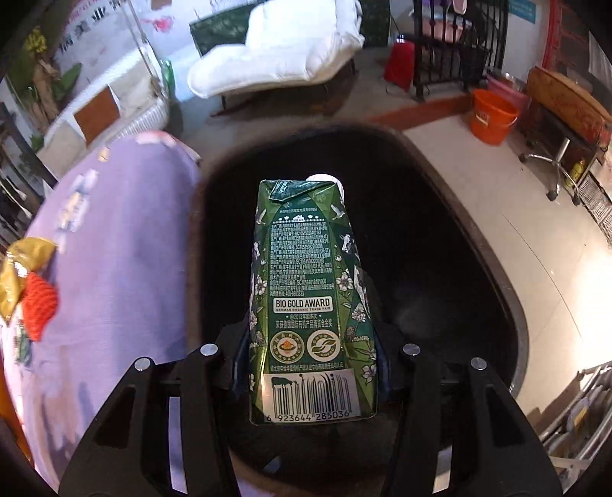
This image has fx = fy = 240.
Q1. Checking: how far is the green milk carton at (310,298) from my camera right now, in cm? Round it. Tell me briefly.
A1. The distance between the lens and the green milk carton at (310,298) is 9 cm.

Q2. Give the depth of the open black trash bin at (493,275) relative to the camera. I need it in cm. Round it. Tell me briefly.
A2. The distance between the lens and the open black trash bin at (493,275) is 12 cm.

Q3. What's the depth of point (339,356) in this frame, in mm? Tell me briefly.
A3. Along the camera's viewing axis, point (339,356) is 81 mm out.

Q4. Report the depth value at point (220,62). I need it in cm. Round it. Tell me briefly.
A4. In camera coordinates, point (220,62) has a depth of 85 cm.

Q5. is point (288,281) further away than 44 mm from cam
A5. Yep.

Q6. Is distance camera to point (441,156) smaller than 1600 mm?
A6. Yep.

